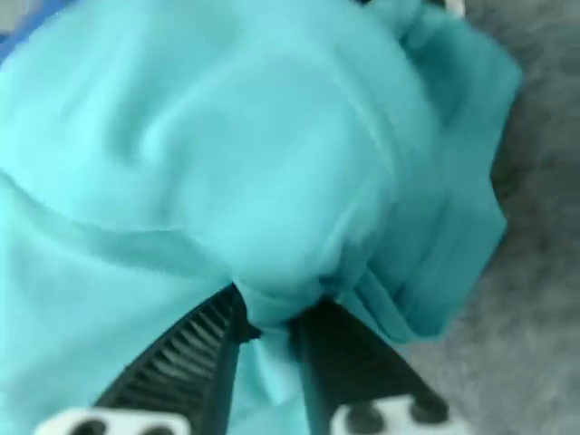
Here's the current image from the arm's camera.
Operator: Estimate the camera's range to the spot at x=178, y=420. (Unit: cm) No need to be exact. Leave out the unit.
Robot: 7
Operator: Estimate the camera's range to the spot at x=578, y=309. (Unit: cm) No need to be exact. Leave out the unit.
Robot: 14
Operator: Estimate the camera's range to the spot at x=518, y=275. (Unit: cm) No need to be exact. Leave out the unit.
Robot: 15
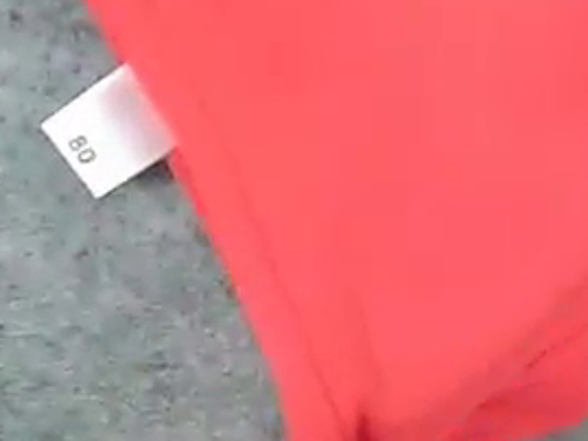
Operator: Estimate the camera's range to the red shirt near x=547, y=84. (Unit: cm) No need to be exact. Leave out the unit.
Robot: 15
Operator: Estimate the camera's range to the small white tag near x=99, y=129. (Unit: cm) No need to be exact. Leave out the unit.
Robot: 17
Operator: Estimate the camera's range to the spot at x=420, y=110. (Unit: cm) No need to be exact. Leave out the unit.
Robot: 15
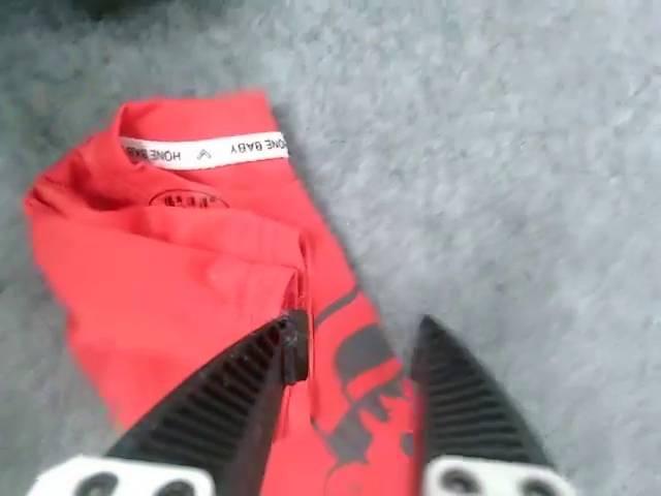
Operator: Estimate the camera's range to the red shirt near x=155, y=270. (Unit: cm) No need to be exact. Leave out the unit.
Robot: 19
Operator: Estimate the camera's range to the spot at x=157, y=106. (Unit: cm) No need to be exact. Leave out the unit.
Robot: 19
Operator: Estimate the camera's range to the spot at x=266, y=29. (Unit: cm) No need to be exact. Leave out the unit.
Robot: 21
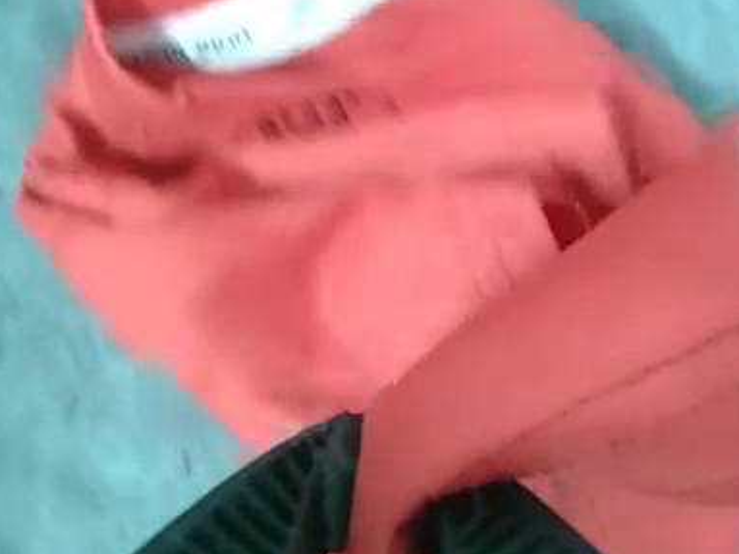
Operator: Estimate the camera's range to the spot at x=736, y=35. (Unit: cm) No need to be exact. Leave out the unit.
Robot: 17
Operator: Estimate the camera's range to the spot at x=6, y=439. (Unit: cm) No need to be exact. Leave out the unit.
Robot: 21
Operator: Estimate the camera's range to the spot at x=193, y=433. (Unit: cm) No need to be exact. Leave out the unit.
Robot: 21
